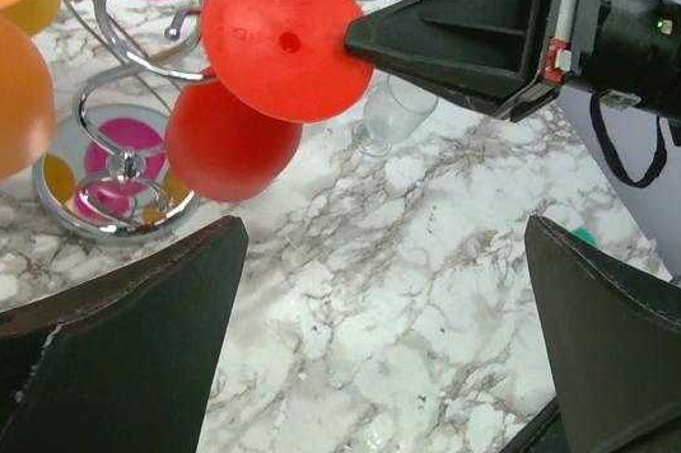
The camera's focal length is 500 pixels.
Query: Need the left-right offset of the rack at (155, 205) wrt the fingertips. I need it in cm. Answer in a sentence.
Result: To line the gripper up with the rack, it needs to move 23.4 cm left.
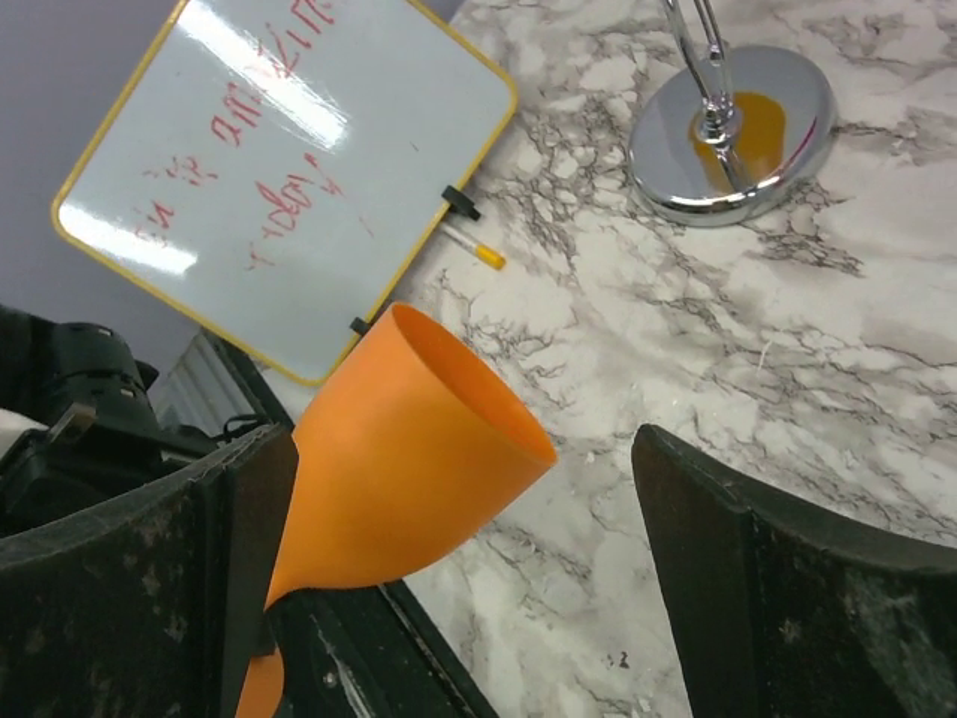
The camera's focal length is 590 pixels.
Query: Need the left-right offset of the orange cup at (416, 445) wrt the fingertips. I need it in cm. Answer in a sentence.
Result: To line the gripper up with the orange cup at (416, 445), it needs to move 1.4 cm left.
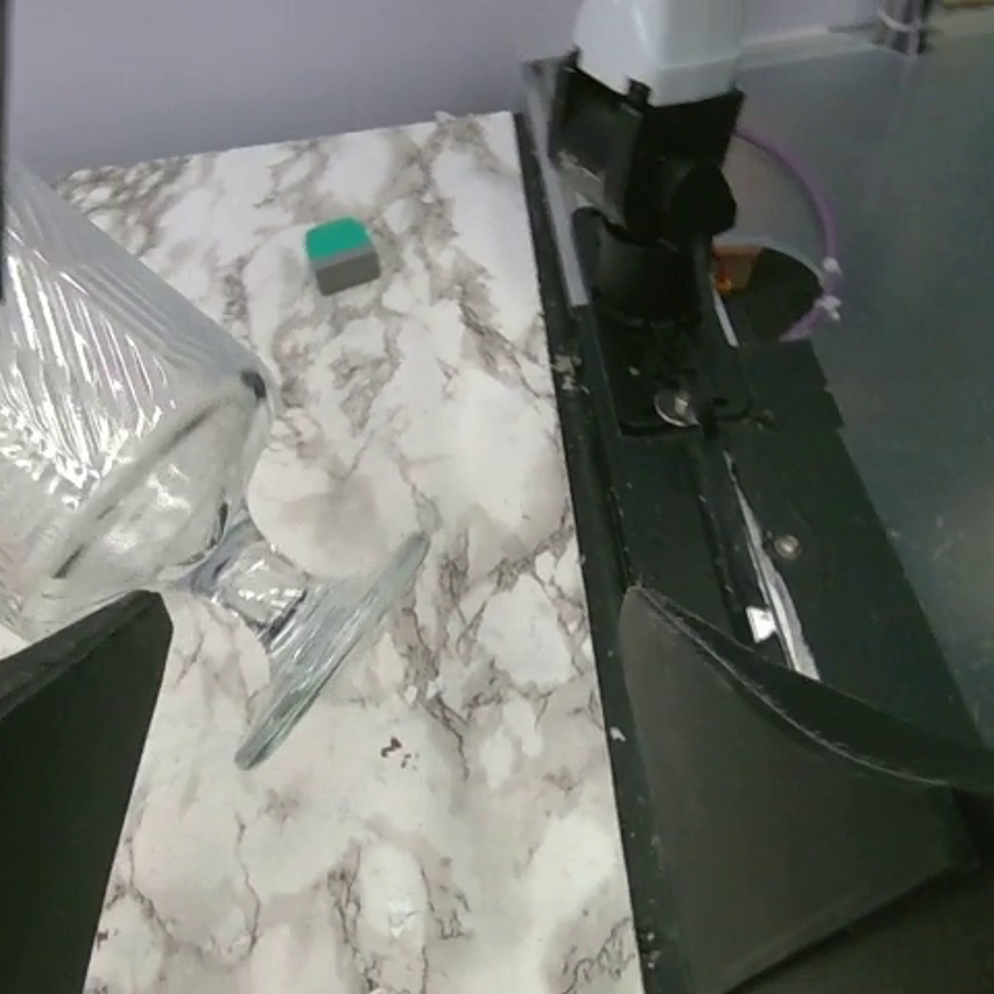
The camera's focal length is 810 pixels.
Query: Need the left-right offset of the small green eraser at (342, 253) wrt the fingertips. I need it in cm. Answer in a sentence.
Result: To line the gripper up with the small green eraser at (342, 253), it needs to move 5.0 cm left.
